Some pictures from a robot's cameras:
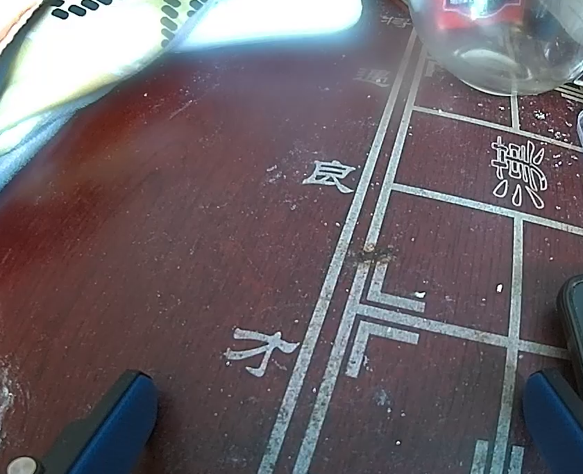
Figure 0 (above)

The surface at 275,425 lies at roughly 0.095 m from the camera.
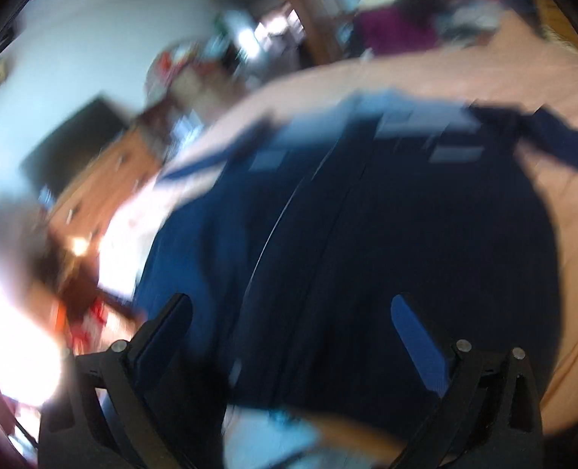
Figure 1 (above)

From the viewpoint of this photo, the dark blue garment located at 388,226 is 0.208 m away.
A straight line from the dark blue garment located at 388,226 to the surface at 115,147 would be 1.535 m long.
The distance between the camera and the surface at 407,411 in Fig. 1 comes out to 0.110 m.
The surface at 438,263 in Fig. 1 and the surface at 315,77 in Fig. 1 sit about 1.084 m from each other.
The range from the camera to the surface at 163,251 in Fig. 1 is 0.337 m.
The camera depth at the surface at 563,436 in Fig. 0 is 0.063 m.
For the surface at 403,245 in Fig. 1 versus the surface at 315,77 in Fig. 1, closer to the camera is the surface at 403,245 in Fig. 1.
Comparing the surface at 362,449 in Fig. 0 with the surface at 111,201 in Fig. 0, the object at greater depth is the surface at 111,201 in Fig. 0.
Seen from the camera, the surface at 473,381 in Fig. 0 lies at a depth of 0.096 m.
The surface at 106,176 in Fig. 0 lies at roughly 0.155 m from the camera.
